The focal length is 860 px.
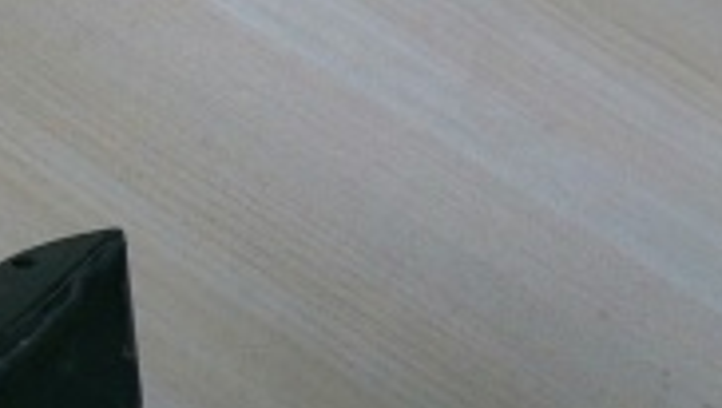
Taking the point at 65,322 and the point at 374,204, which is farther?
the point at 374,204

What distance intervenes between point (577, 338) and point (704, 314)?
0.088ft

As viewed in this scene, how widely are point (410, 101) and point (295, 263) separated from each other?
44mm

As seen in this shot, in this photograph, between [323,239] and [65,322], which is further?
[323,239]

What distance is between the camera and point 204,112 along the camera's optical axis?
0.189 meters

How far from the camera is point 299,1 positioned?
0.652 ft

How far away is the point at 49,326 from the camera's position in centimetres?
7.9

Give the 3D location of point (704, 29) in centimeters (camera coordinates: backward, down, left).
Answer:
(-19.3, -4.0, -7.9)

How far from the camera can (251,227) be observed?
0.179 meters

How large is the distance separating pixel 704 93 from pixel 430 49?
0.062 metres

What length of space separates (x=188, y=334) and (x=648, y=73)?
11.4cm

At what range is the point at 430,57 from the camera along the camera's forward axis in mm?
192

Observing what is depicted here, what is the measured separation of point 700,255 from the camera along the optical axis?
0.567 ft

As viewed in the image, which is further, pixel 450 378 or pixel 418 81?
pixel 418 81

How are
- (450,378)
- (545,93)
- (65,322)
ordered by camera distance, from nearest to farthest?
1. (65,322)
2. (450,378)
3. (545,93)

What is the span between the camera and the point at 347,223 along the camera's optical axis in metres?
0.179

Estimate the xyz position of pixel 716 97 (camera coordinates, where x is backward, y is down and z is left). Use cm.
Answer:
(-18.6, -2.4, -8.0)

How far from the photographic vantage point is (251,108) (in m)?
0.189

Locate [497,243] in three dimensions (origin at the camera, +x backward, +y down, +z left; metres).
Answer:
(-0.175, 0.008, -0.029)

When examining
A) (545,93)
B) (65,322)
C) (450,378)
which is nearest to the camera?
(65,322)

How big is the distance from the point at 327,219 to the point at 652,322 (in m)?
0.069

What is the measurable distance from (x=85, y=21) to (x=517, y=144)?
100 mm

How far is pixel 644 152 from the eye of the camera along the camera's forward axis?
7.16 inches
